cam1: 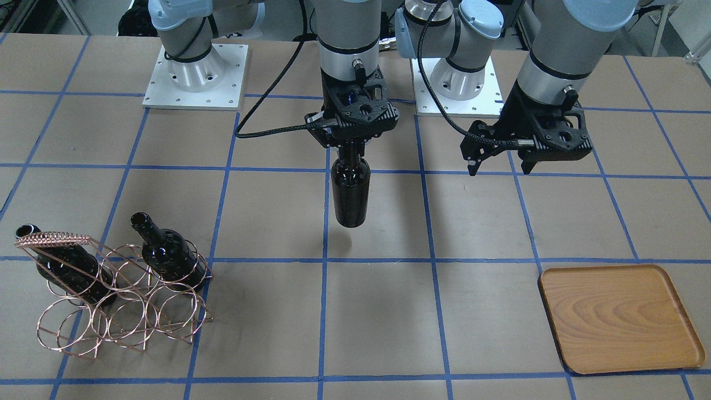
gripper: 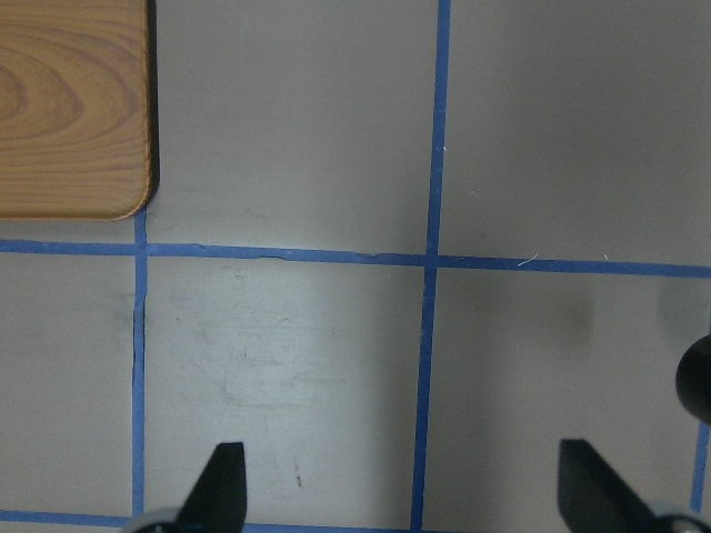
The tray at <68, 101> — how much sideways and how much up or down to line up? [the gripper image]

Left: 24.8 centimeters, up: 16.5 centimeters.

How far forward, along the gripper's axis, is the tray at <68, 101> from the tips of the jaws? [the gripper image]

27.3 centimeters.

